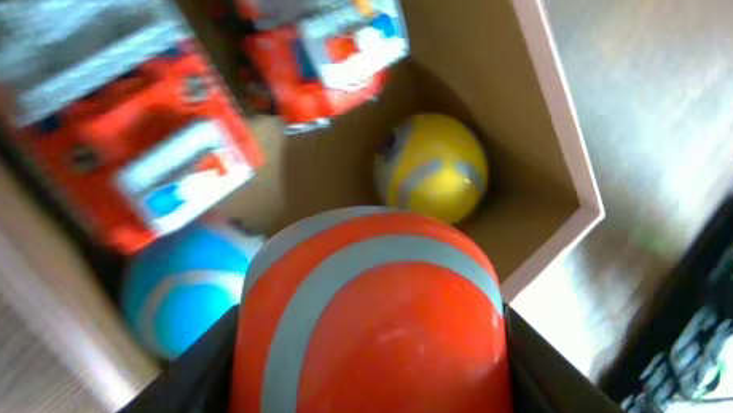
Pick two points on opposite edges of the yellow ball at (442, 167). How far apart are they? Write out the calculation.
Physical size ≈ 5.2 cm
Edge pixels: (382, 150), (488, 181)
Size in the image = √((488 − 382)² + (181 − 150)²) = 110 px
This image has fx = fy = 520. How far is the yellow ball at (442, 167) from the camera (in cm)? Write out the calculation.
Distance from the camera = focal length × physical size / size in the image = 520 × 5.2 / 110 = 24.6 cm
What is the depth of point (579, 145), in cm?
21.4
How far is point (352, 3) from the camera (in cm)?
18.6
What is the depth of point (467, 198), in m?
0.241
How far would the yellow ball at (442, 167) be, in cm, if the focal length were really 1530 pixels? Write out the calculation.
Distance from the camera = focal length × physical size / size in the image = 1530 × 5.2 / 110 = 72.3 cm
